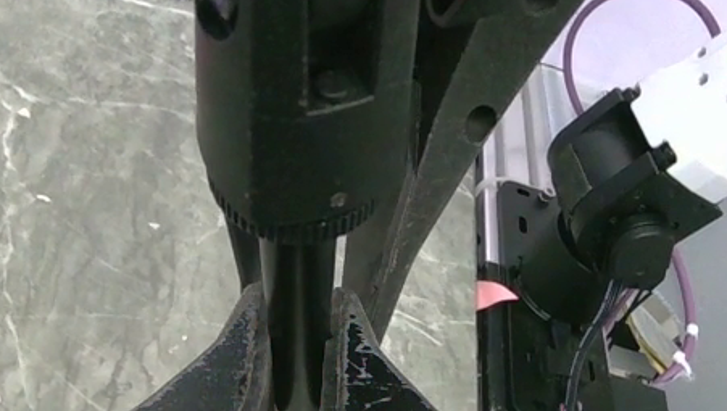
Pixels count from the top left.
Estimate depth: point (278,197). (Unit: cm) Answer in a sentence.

The camera is separated from point (278,197) by 8.5 cm.

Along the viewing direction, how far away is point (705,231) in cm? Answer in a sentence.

The range from the camera to point (705,231) is 59.3 cm.

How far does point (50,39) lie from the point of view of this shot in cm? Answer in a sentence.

The camera's distance to point (50,39) comes out to 50.2 cm.

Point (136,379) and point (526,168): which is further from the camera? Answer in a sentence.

Between point (136,379) and point (526,168), the greater distance from the camera belongs to point (526,168).

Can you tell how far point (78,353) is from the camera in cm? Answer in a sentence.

Relative to the camera, point (78,353) sits at a depth of 35.3 cm.

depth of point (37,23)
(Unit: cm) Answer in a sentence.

Relative to the camera, point (37,23) sits at a depth of 50.8 cm.

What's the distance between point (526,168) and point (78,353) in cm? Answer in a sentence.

The straight-line distance between point (526,168) and point (78,353) is 37.4 cm.

